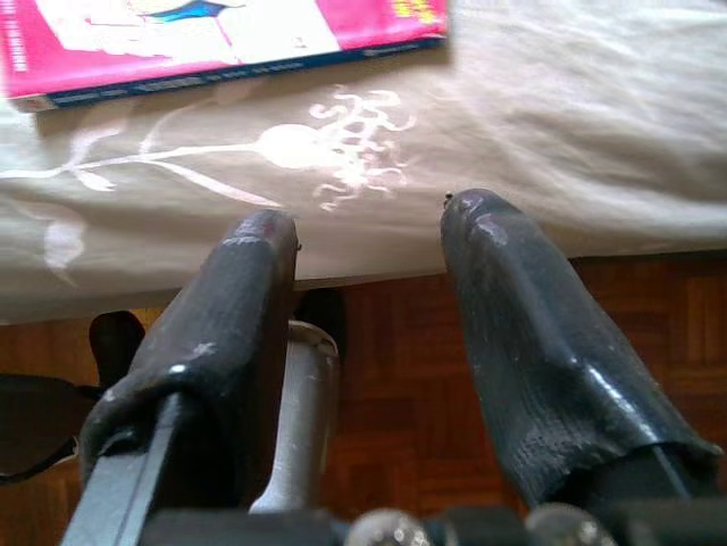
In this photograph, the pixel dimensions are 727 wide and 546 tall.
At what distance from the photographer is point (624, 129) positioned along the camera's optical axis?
8.77 inches

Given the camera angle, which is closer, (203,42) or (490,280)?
(490,280)

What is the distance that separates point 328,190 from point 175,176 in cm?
7.8

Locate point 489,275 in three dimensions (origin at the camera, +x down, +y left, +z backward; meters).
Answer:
(0.001, -0.020, -0.071)

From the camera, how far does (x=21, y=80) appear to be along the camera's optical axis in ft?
0.709

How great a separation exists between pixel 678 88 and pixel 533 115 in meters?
0.071

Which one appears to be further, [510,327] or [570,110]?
[570,110]

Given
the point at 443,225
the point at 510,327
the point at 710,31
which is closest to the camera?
the point at 510,327

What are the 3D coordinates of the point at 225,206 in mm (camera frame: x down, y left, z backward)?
(-32, 69, -234)

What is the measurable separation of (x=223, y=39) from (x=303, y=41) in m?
0.039

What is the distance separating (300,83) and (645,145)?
17.5 cm

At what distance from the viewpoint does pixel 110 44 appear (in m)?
0.220

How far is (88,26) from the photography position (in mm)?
220

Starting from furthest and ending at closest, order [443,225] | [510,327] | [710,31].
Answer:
[710,31]
[443,225]
[510,327]

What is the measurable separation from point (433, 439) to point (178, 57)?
69.7 centimetres

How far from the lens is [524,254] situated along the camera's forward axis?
67 millimetres

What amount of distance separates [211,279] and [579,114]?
217mm

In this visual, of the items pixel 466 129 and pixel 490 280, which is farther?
pixel 466 129

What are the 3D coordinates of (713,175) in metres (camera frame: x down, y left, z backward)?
(-0.048, -0.183, -0.232)

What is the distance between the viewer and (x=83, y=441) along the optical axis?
6.1 cm

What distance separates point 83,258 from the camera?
254 mm

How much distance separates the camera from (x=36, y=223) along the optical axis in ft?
0.797

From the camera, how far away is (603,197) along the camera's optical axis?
23.9cm
